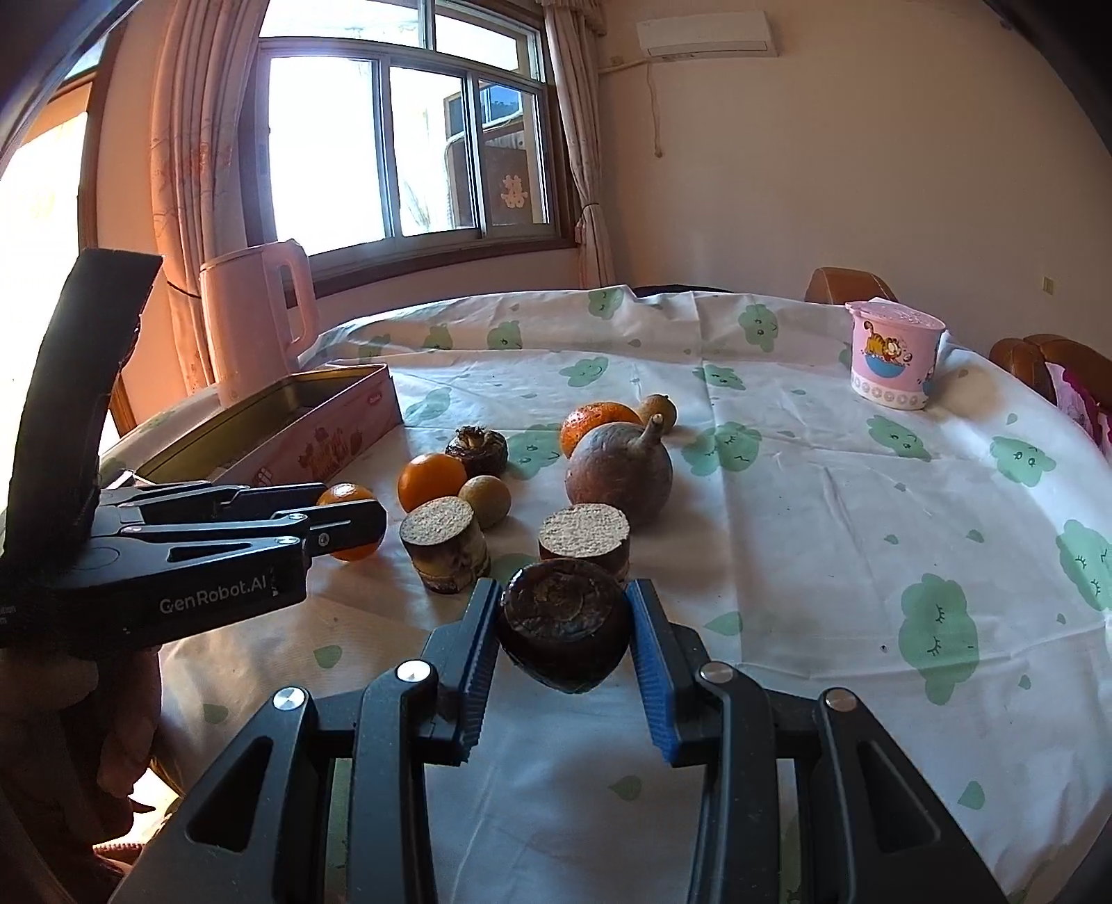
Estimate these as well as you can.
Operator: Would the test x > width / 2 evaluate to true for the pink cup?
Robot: yes
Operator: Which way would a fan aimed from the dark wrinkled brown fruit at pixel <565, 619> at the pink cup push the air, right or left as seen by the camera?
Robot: right
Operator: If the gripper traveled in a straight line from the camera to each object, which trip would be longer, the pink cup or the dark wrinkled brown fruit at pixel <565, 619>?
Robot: the pink cup
